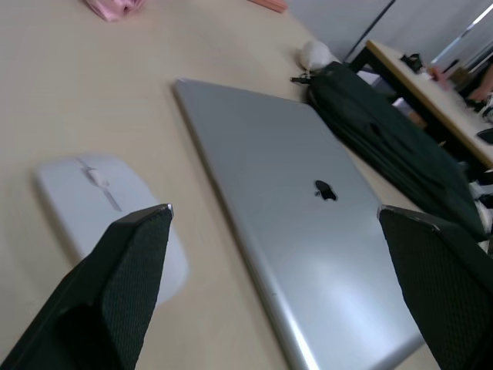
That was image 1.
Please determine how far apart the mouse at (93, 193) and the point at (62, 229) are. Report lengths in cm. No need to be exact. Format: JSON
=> {"result_cm": 3}
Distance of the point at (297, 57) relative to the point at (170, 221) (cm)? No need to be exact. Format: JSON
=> {"result_cm": 61}
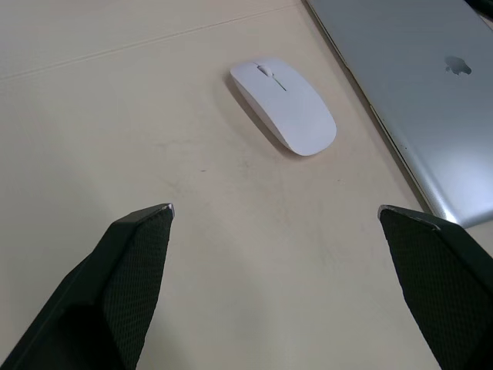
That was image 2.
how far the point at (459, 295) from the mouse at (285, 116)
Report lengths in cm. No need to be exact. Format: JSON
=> {"result_cm": 21}
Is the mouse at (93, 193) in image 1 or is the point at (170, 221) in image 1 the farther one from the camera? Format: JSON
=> {"result": "mouse at (93, 193) in image 1"}
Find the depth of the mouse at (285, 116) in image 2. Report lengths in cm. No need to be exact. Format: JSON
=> {"result_cm": 25}
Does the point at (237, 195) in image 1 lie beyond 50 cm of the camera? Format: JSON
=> {"result": false}
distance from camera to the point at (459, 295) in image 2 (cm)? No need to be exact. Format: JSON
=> {"result_cm": 6}
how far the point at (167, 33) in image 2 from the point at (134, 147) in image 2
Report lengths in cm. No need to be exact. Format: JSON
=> {"result_cm": 15}
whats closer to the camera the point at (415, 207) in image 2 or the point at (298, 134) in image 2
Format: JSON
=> {"result": "point at (415, 207) in image 2"}
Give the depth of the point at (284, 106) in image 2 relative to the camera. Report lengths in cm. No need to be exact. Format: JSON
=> {"result_cm": 25}
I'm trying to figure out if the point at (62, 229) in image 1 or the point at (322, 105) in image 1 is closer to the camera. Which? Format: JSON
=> {"result": "point at (62, 229) in image 1"}
